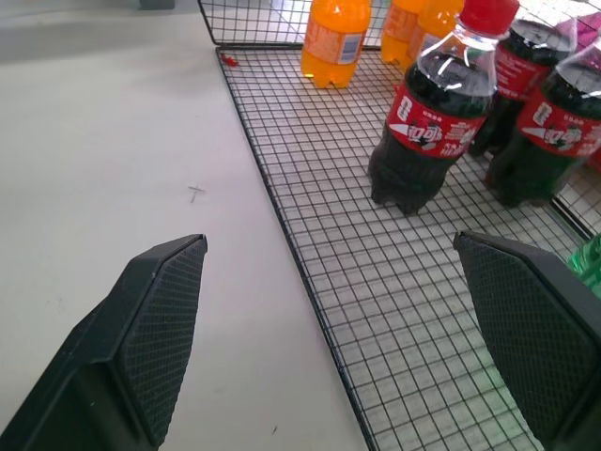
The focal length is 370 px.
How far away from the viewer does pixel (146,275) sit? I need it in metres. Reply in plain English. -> The depth is 0.071 m.
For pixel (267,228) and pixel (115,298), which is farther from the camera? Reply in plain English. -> Pixel (267,228), I'd say.
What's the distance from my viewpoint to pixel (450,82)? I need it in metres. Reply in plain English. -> I'd say 0.231 m.
